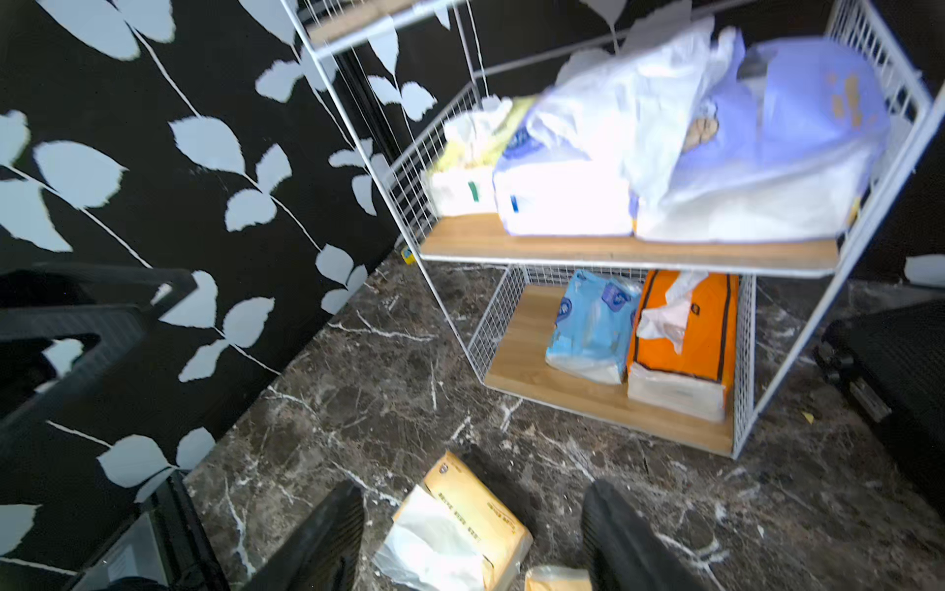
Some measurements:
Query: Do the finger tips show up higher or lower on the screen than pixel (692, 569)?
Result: higher
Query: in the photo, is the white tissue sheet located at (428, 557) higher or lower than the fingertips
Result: lower
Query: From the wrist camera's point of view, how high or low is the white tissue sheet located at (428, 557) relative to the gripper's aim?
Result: 26.3 cm down
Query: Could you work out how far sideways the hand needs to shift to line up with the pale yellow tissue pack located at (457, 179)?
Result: 1.1 cm left
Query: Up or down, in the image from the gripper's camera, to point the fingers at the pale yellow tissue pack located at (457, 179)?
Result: up
